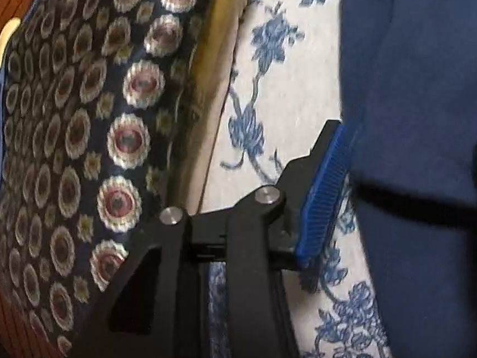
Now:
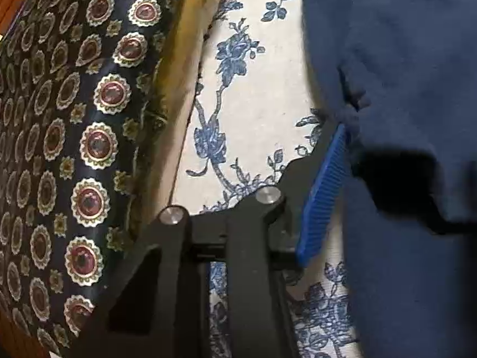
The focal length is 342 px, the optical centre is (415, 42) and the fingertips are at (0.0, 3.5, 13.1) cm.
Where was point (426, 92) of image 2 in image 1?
[466, 84]
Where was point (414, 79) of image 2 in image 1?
[454, 69]
